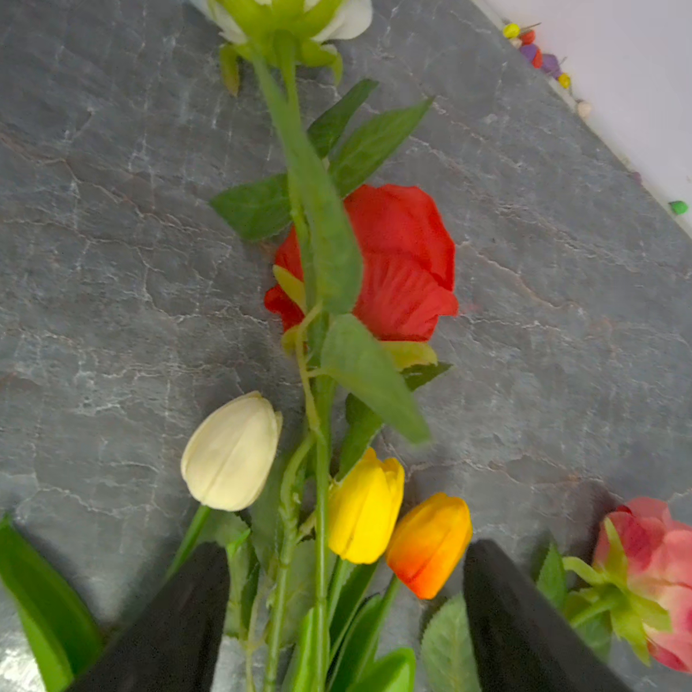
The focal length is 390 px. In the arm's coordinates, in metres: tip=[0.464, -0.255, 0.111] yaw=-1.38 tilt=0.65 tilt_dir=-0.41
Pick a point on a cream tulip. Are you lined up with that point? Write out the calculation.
Cream tulip: at (233, 443)
Where the gripper would land if lowered vertically: (277, 486)
Error right in the picture ≈ -0.018 m
Error up in the picture ≈ 0.018 m
Picture right, in the arm's axes = (cos(yaw), sin(yaw)) = (cos(-1.38), sin(-1.38)) = (0.190, -0.982)
Picture up, in the arm's axes = (-sin(yaw), cos(yaw)) = (0.982, 0.190)
Move = error right × picture right + error up × picture up = -0.018 × (0.190, -0.982) + 0.018 × (0.982, 0.190) = (0.014, 0.021) m
Goal = tip + move = (0.464, -0.255) + (0.014, 0.021) = (0.478, -0.234) m
Length of the move = √(0.014² + 0.021²) = 0.025 m
Lined up (within 0.02 m)? 0.025 ≥ 0.02, so no
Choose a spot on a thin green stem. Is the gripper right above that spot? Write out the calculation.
Thin green stem: at (199, 520)
Where the gripper would land if lowered vertically: (277, 486)
Error right in the picture ≈ -0.029 m
Error up in the picture ≈ -0.014 m
Picture right, in the arm's axes = (cos(yaw), sin(yaw)) = (cos(-1.38), sin(-1.38)) = (0.190, -0.982)
Picture up, in the arm's axes = (-sin(yaw), cos(yaw)) = (0.982, 0.190)
Move = error right × picture right + error up × picture up = -0.029 × (0.190, -0.982) + (-0.014) × (0.982, 0.190) = (-0.019, 0.026) m
Goal = tip + move = (0.464, -0.255) + (-0.019, 0.026) = (0.445, -0.229) m
Length of the move = √((-0.019)² + 0.026²) = 0.032 m
Lined up (within 0.02 m)? 0.032 ≥ 0.02, so no
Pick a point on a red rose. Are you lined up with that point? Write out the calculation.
Red rose: at (406, 243)
Where the gripper would land if lowered vertically: (277, 486)
Error right in the picture ≈ 0.045 m
Error up in the picture ≈ 0.089 m
Picture right, in the arm's axes = (cos(yaw), sin(yaw)) = (cos(-1.38), sin(-1.38)) = (0.190, -0.982)
Picture up, in the arm's axes = (-sin(yaw), cos(yaw)) = (0.982, 0.190)
Move = error right × picture right + error up × picture up = 0.045 × (0.190, -0.982) + 0.089 × (0.982, 0.190) = (0.096, -0.027) m
Goal = tip + move = (0.464, -0.255) + (0.096, -0.027) = (0.560, -0.282) m
Length of the move = √(0.096² + (-0.027)²) = 0.100 m
Lined up (within 0.02 m)? 0.100 ≥ 0.02, so no
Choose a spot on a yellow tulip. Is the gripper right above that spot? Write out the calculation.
Yellow tulip: at (364, 500)
Where the gripper would land if lowered vertically: (277, 486)
Error right in the picture ≈ 0.035 m
Error up in the picture ≈ -0.009 m
Picture right, in the arm's axes = (cos(yaw), sin(yaw)) = (cos(-1.38), sin(-1.38)) = (0.190, -0.982)
Picture up, in the arm's axes = (-sin(yaw), cos(yaw)) = (0.982, 0.190)
Move = error right × picture right + error up × picture up = 0.035 × (0.190, -0.982) + (-0.009) × (0.982, 0.190) = (-0.002, -0.036) m
Goal = tip + move = (0.464, -0.255) + (-0.002, -0.036) = (0.462, -0.291) m
Length of the move = √((-0.002)² + (-0.036)²) = 0.036 m
Lined up (within 0.02 m)? 0.036 ≥ 0.02, so no
